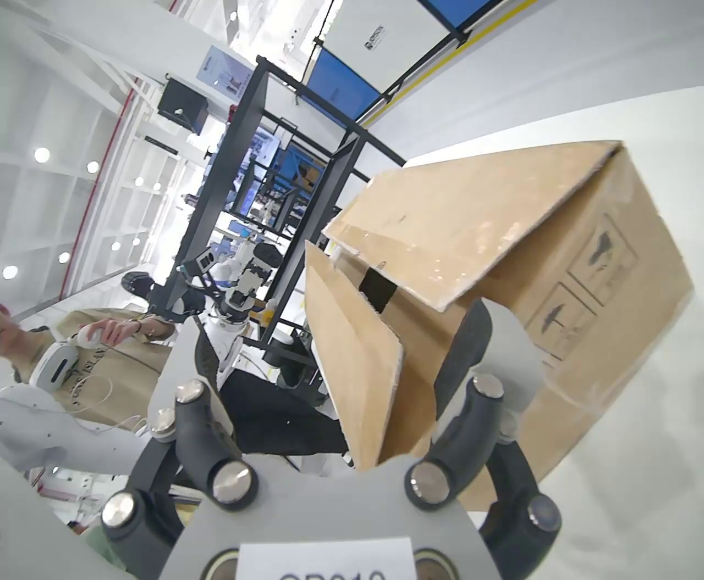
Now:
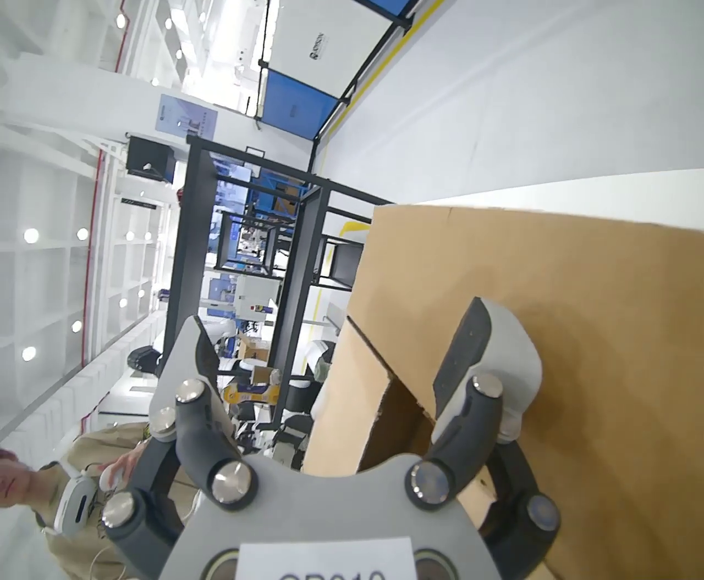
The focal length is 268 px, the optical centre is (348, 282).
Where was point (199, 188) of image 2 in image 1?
[252, 113]
